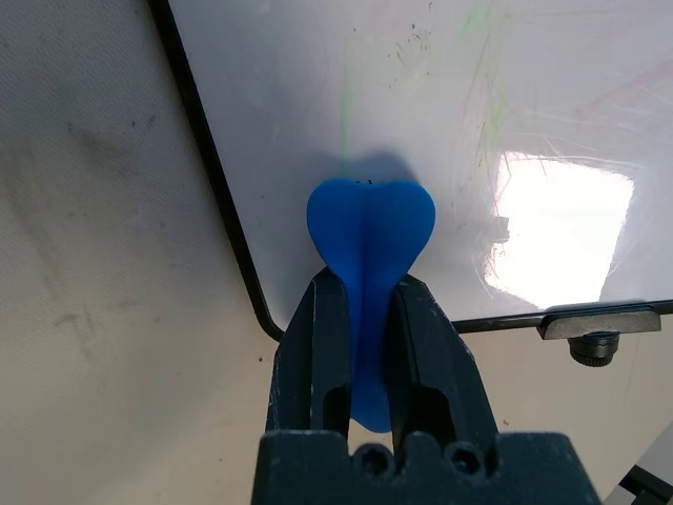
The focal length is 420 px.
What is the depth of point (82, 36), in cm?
9.5
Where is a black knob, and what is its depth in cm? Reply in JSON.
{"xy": [594, 342], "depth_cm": 12.6}
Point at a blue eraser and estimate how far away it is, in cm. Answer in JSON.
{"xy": [368, 237], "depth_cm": 10.6}
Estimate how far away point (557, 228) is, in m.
0.114
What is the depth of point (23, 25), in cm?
8.9
